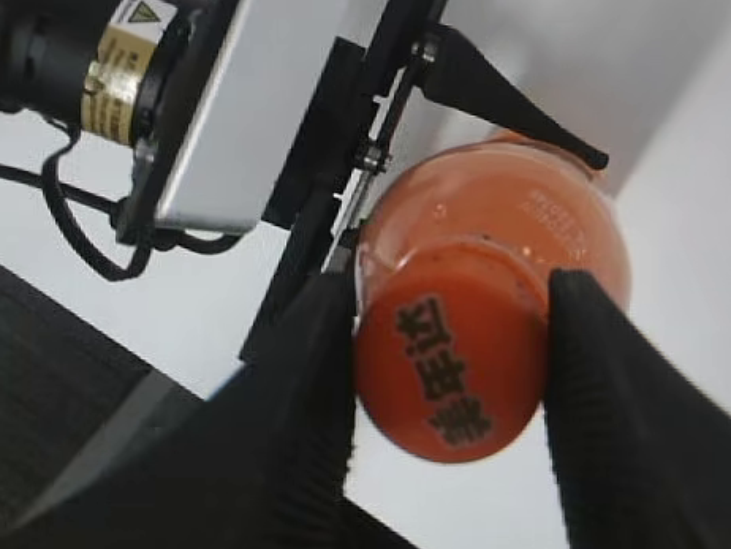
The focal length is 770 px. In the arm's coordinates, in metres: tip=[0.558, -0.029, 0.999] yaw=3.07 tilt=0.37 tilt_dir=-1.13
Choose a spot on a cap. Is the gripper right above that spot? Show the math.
Cap: at (451, 366)
Spot straight below the gripper: (454, 332)
Error right in the picture: about 0.001 m
Error up in the picture: about -0.002 m
Picture right, in the arm's axes = (cos(yaw), sin(yaw)) = (cos(3.07), sin(3.07)) = (-0.997, 0.072)
Picture up, in the arm's axes = (-sin(yaw), cos(yaw)) = (-0.072, -0.997)
Move = error right * picture right + error up * picture up = 0.001 * (-0.997, 0.072) + (-0.002) * (-0.072, -0.997) = (-0.001, 0.002) m
New position = tip + move = (0.558, -0.029) + (-0.001, 0.002) = (0.557, -0.027) m
Distance to move = sqrt((-0.001)^2 + 0.002^2) = 0.002 m
Lined up (within 0.02 m)? 0.002 < 0.02, so yes
